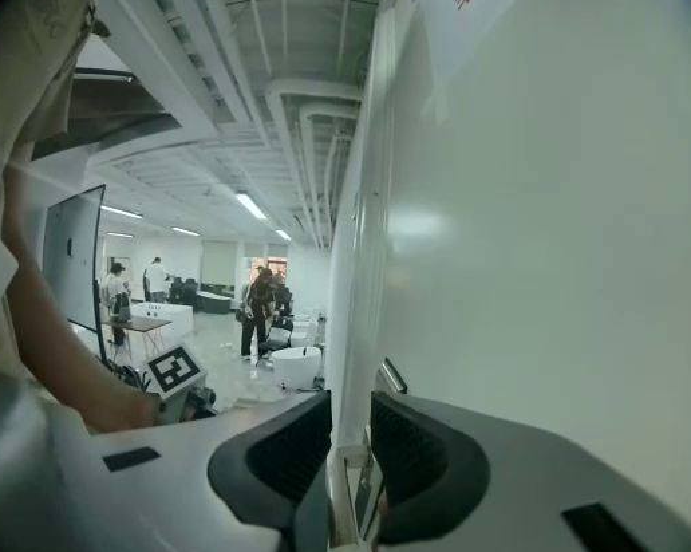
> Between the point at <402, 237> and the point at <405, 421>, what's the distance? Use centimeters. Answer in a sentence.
The point at <405, 421> lies at a distance from the point at <402, 237> of about 19.8 cm.
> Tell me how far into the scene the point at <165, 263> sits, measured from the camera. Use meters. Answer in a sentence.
Seen from the camera, the point at <165, 263> lies at a depth of 3.726 m.
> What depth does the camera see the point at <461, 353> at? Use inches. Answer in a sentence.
Seen from the camera, the point at <461, 353> lies at a depth of 4.3 in.
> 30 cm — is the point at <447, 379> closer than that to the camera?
Yes.
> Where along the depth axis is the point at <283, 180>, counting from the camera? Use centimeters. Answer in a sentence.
The depth of the point at <283, 180> is 263.1 cm.
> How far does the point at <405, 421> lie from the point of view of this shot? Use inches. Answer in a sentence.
The point at <405, 421> has a depth from the camera of 2.9 in.
